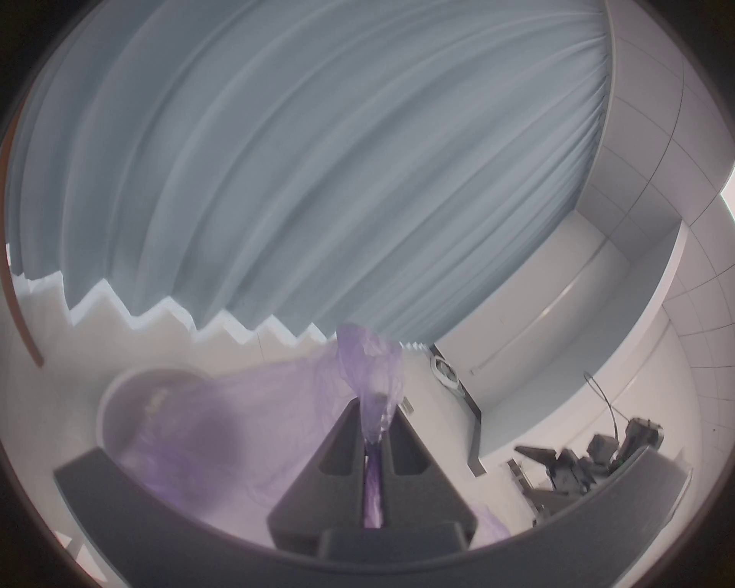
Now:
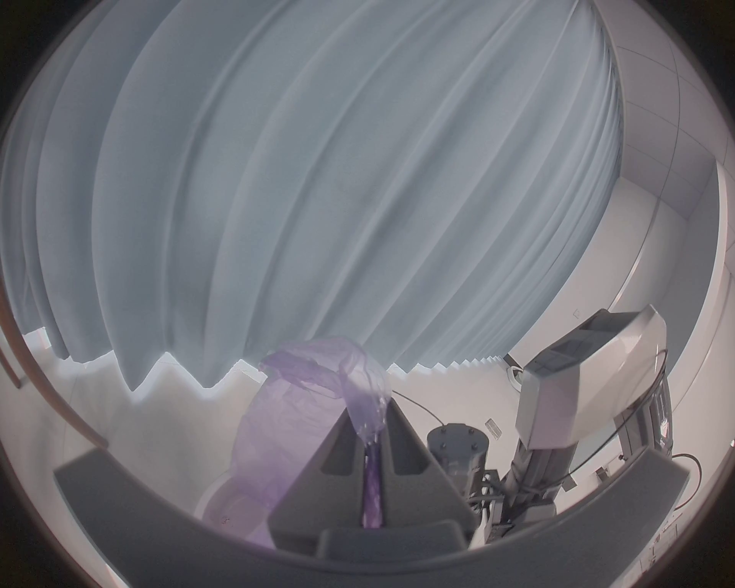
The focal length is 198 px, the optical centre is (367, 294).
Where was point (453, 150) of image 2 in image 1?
[389, 137]
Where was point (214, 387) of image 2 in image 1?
[141, 317]
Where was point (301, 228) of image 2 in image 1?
[239, 177]
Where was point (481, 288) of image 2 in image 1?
[404, 269]
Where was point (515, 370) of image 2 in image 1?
[437, 360]
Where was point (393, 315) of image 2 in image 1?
[316, 277]
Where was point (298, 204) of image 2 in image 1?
[241, 157]
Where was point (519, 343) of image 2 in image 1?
[445, 337]
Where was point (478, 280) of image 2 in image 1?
[402, 261]
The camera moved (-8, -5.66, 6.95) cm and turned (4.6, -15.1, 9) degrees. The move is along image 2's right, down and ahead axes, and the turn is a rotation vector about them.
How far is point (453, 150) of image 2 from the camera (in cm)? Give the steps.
Match in image 1: (389, 137)
Lens distortion: too large to triangulate
Depth by eye ≈ 34.1 cm
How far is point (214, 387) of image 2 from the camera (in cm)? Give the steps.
Match in image 1: (141, 317)
Lens distortion: too large to triangulate
Depth by eye ≈ 41.0 cm
